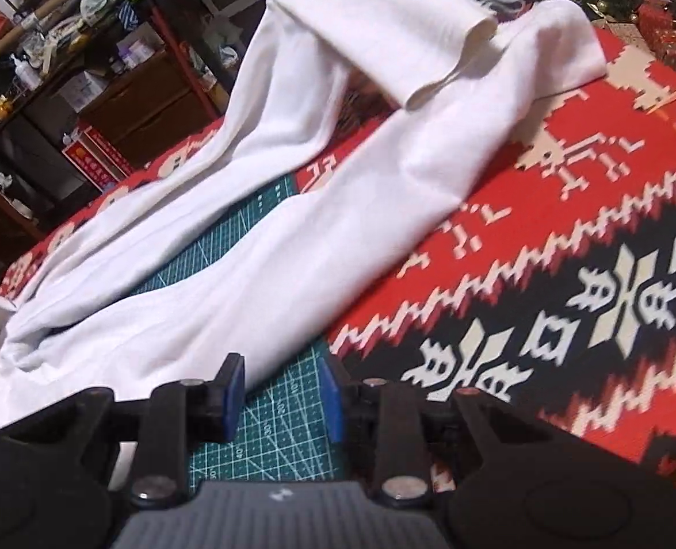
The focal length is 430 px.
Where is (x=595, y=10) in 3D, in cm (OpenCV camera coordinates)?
(85.4, -81.9, 99.3)

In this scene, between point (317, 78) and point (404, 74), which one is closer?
point (404, 74)

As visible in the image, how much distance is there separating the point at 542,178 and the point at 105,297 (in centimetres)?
36.2

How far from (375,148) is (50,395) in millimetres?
319

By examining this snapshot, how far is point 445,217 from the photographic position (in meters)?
0.240

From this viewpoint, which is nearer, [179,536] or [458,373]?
[179,536]

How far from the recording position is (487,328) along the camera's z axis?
190 millimetres

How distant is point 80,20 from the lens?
1202 millimetres

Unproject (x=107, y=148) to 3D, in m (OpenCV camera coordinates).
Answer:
(-1.059, -0.590, 1.729)

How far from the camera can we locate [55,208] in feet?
6.385

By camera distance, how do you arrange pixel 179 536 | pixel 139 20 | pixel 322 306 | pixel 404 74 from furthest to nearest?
pixel 139 20
pixel 404 74
pixel 322 306
pixel 179 536

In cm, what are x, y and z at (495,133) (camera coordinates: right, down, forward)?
(9.3, -8.0, 22.7)

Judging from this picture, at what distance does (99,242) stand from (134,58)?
1357mm

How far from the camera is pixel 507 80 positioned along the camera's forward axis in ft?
0.754

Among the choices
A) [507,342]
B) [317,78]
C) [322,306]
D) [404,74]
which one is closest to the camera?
[507,342]

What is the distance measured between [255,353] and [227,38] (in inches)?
63.50

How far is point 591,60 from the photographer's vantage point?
25.0cm

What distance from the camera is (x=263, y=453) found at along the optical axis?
198 millimetres

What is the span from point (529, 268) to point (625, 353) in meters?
0.066

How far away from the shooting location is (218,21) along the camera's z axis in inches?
56.68

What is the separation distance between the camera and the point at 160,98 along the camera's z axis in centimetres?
150.2

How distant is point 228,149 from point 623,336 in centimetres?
38.4
